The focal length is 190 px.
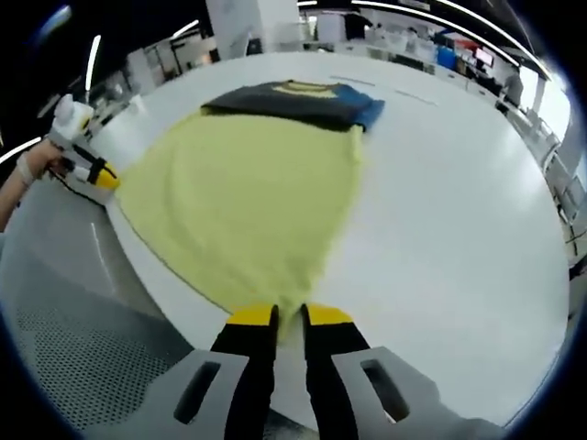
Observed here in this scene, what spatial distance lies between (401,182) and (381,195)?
3.2 cm

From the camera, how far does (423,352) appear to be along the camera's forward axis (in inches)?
3.34

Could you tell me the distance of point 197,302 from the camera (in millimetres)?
126

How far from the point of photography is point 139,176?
23.9cm

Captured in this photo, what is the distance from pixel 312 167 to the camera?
0.192 metres

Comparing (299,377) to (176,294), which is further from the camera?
(176,294)

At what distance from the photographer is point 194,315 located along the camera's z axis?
12.0 cm

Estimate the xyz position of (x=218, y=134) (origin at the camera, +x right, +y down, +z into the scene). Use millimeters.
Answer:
(-109, -133, 264)

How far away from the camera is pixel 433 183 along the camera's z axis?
0.165 meters

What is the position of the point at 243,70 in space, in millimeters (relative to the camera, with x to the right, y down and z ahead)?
(-194, -629, 615)

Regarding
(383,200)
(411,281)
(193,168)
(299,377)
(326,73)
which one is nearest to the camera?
(299,377)

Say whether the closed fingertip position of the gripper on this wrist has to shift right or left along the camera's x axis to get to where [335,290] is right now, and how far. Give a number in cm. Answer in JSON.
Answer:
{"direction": "right", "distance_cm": 1.9}

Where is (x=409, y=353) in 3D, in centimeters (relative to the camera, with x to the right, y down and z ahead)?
(7.8, 8.7, 8.7)

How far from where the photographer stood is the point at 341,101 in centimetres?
27.2

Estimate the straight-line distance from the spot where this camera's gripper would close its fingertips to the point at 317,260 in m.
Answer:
0.029

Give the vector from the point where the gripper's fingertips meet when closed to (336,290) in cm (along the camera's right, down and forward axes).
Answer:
(1.9, -0.9, -0.6)

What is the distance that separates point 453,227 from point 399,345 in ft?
0.383

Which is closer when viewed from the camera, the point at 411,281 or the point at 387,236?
the point at 411,281

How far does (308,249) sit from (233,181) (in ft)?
0.356

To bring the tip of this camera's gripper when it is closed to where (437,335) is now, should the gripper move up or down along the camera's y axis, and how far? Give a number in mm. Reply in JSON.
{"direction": "down", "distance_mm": 25}

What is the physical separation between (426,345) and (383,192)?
5.30 inches

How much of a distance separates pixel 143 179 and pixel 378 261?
0.320 meters

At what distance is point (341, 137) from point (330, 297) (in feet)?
0.613

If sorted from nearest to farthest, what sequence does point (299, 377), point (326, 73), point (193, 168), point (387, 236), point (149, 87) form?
point (299, 377) → point (387, 236) → point (193, 168) → point (326, 73) → point (149, 87)

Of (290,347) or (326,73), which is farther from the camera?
(326,73)

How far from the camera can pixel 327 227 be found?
14.9 centimetres

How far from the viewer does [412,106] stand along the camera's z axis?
11.16 inches
